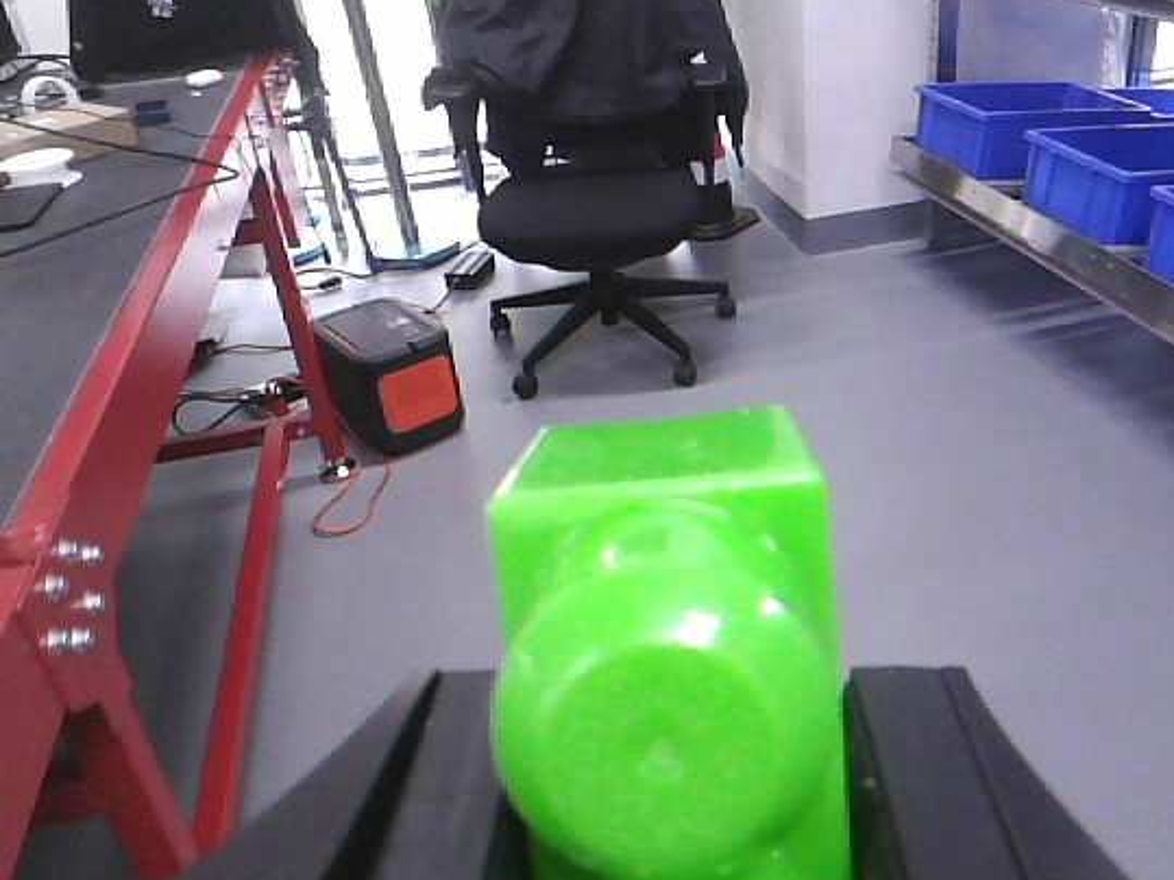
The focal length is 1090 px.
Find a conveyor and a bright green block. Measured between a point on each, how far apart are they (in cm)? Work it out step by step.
Conveyor: pixel (88, 262), depth ~ 130.8 cm
Bright green block: pixel (665, 610), depth ~ 8.6 cm
Offset across the image ~ 72.0 cm
Depth offset = 130.8 - 8.6 = 122.2 cm
Distance = sqrt(offset across the image**2 + depth offset**2) = sqrt(72.0**2 + 122.2**2) = 141.8 cm
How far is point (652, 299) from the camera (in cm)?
298.6
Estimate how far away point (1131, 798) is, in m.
1.48
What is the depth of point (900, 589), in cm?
187.3
